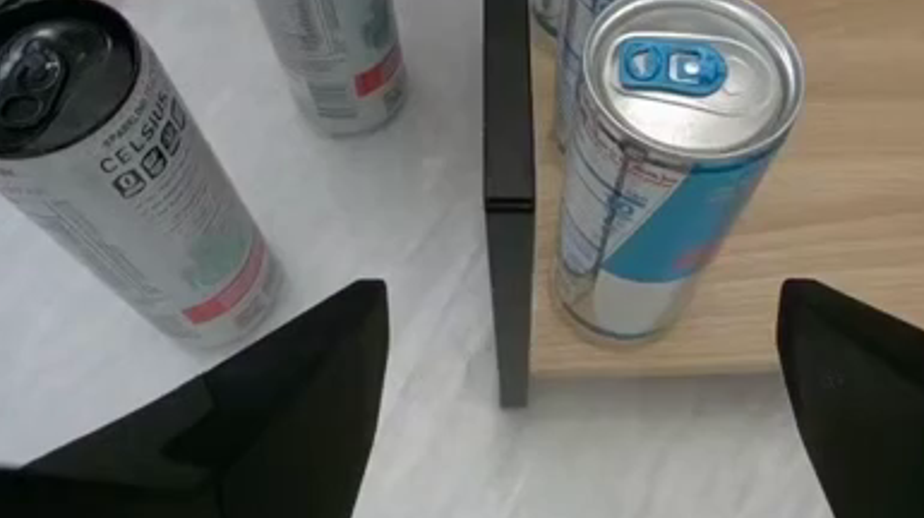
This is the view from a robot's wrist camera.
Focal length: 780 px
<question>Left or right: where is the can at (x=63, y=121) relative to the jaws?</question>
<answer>left</answer>
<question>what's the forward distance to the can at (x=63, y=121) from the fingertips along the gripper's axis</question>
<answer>approximately 9.6 cm</answer>
